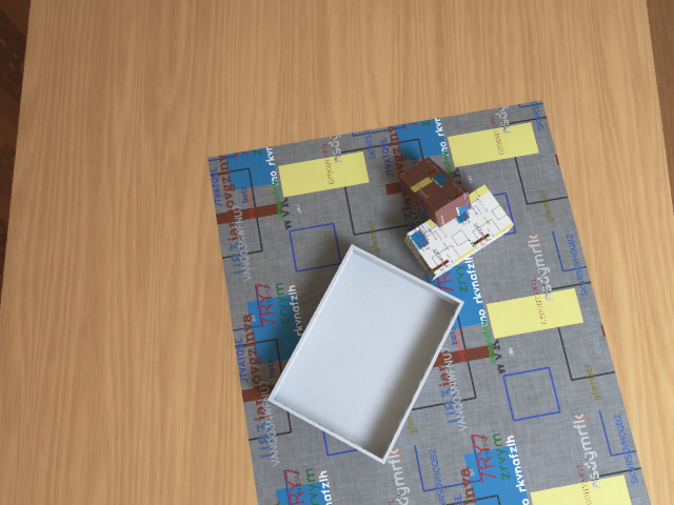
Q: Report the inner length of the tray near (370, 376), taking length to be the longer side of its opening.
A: 18.1 centimeters
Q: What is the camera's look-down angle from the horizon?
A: 77°
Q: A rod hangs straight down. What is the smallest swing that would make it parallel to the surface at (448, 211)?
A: 33°
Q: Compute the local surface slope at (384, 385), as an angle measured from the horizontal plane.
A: 0°
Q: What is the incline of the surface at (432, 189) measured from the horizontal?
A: 32°
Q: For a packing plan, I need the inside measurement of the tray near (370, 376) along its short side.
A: 12.9 centimeters
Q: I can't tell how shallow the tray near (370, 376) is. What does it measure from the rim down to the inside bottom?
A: 2.1 centimeters
